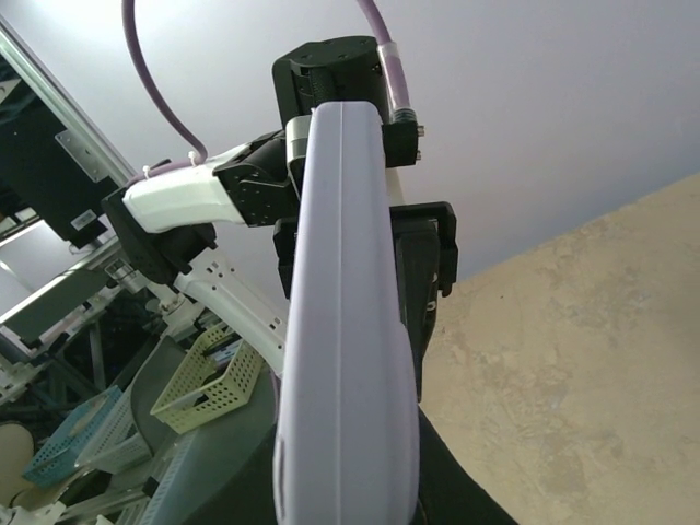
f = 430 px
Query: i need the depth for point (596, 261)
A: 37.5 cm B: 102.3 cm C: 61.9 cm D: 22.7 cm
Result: C
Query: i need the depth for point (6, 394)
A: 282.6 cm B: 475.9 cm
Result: A
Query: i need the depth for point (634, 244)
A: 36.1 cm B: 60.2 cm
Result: B
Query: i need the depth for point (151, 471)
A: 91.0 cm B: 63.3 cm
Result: A
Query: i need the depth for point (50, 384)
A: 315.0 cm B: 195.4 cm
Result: A
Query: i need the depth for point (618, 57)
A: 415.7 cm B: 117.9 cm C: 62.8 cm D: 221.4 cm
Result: C
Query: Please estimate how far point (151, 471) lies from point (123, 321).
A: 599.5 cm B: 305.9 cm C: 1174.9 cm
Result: B
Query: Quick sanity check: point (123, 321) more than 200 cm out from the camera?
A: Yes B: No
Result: A
